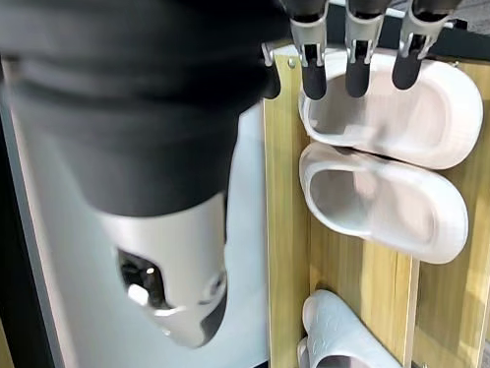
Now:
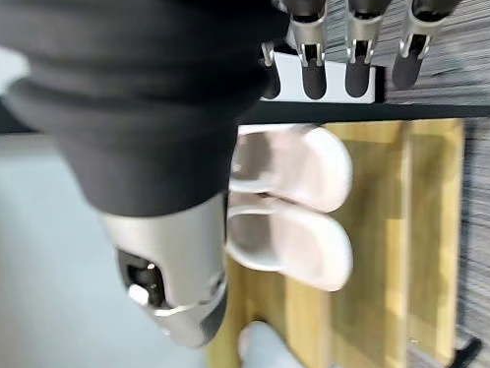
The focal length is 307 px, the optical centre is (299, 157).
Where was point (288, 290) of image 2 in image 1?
[366, 259]
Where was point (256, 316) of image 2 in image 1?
[321, 284]
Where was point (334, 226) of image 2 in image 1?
[447, 187]
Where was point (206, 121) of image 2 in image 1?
on the gripper
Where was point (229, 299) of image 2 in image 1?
[290, 264]
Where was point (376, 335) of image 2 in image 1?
[449, 317]
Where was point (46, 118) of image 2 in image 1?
on the gripper
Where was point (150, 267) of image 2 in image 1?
on the gripper
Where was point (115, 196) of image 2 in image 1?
on the gripper
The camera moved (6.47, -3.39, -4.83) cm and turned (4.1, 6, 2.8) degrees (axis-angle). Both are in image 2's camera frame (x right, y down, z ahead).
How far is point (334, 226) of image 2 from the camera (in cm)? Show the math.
Same point in image 1: (447, 187)
Lens distortion: small
Corrected for the turn = (447, 187) rotated by (-4.1, -6, -2.8) degrees = (412, 201)
Parallax in x = 412 - 334 = 78 px
Pixels from centre = 412 - 299 = 113 px
Depth = (focal length × move right - pixels from centre × move ahead) / parallax = (307 × 6.47 - 113 × (-4.83)) / 78 = (1986.29 - (-545.79)) / 78 = 2532.08 / 78 = 32.5 cm
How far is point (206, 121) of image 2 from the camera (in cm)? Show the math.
Same point in image 1: it moves with the camera, so can't triangulate
Estimated depth ≈ 5.2 cm
